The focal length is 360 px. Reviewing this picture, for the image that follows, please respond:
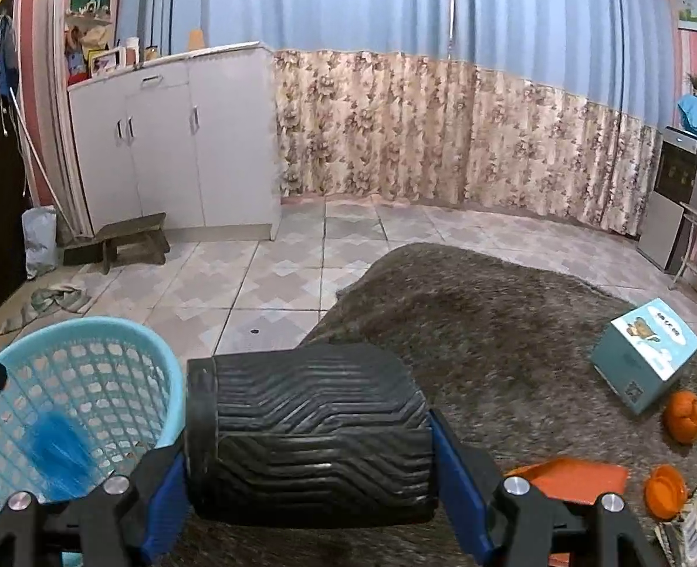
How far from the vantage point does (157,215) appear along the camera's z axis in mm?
1545

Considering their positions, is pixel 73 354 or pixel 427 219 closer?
pixel 73 354

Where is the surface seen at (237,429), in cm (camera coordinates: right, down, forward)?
(-2.9, 3.9, 8.7)

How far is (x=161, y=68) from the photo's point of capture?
3.998ft

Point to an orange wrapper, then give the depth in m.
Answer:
(572, 475), 0.154 m

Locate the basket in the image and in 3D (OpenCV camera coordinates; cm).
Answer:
(120, 337), at (-20.8, 4.6, 28.2)

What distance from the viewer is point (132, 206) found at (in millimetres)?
1531

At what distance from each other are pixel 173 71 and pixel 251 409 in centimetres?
165.3

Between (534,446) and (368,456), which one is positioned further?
(534,446)

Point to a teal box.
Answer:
(648, 355)

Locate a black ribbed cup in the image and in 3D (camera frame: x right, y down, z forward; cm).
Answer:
(308, 431), at (-1.0, 4.0, 9.1)

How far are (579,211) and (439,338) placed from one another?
2679 millimetres

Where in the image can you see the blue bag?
(56, 449)

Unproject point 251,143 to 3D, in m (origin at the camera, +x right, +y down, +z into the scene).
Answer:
(-0.408, -0.622, 1.469)

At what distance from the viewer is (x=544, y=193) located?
225.3cm

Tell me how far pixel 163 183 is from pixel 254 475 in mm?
1724

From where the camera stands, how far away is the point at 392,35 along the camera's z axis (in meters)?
1.73

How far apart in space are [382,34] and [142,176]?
1519 millimetres

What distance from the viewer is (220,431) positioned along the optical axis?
0.09 metres

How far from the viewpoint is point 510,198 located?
228.5 centimetres

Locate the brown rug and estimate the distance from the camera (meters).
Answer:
(490,331), 0.291 meters

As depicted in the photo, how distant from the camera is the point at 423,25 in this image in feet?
5.56
